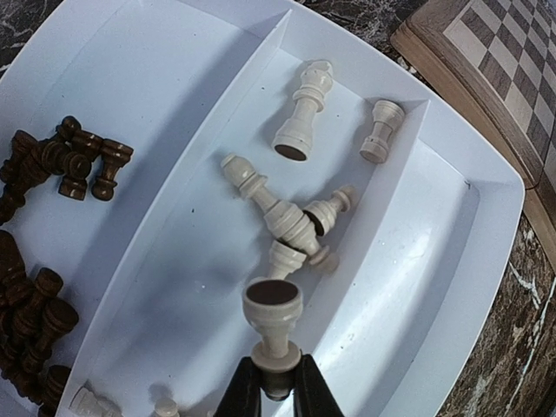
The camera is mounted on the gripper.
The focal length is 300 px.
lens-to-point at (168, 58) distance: 138 mm
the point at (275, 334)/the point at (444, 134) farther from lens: the point at (444, 134)
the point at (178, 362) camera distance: 126 mm
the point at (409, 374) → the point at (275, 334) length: 119 mm
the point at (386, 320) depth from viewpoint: 145 mm
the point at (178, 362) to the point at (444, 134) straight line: 180 mm
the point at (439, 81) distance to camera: 160 mm
